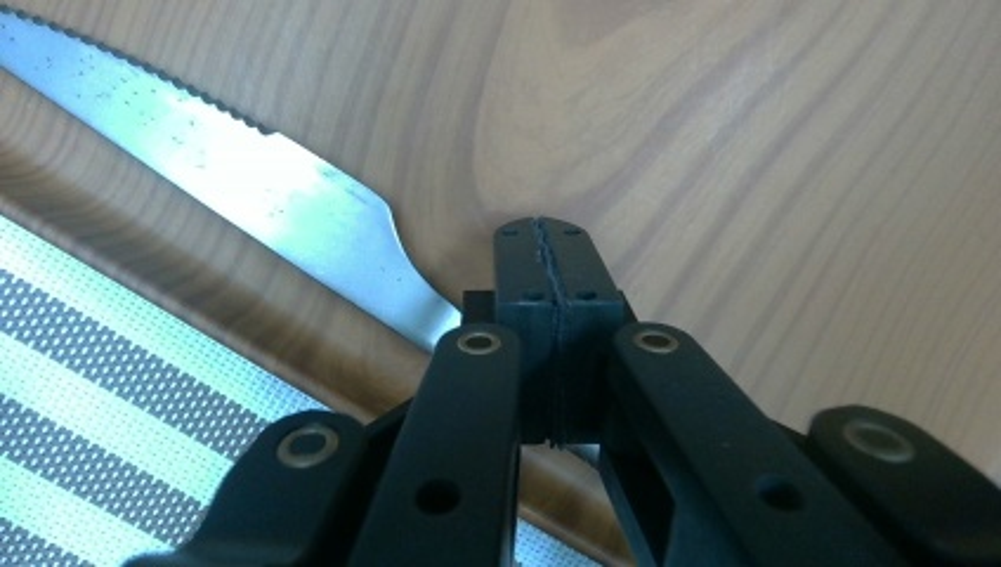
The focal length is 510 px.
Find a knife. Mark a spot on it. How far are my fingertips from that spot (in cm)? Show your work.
Where the fingertips would meet: at (546, 292), depth: about 11.2 cm
Knife: at (289, 199), depth: about 10.5 cm
Ahead = object depth - fingertip depth = 10.5 - 11.2 = -0.7 cm
Right of the fingertips: about -5.3 cm
Down from the fingertips: about -1.9 cm
Straight-line distance = sqrt(ahead^2 + right^2 + down^2) = sqrt((-0.7)^2 + (-5.3)^2 + (-1.9)^2) = 5.7 cm
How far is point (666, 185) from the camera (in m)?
0.11
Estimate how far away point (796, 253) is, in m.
0.12
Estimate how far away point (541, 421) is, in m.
0.08
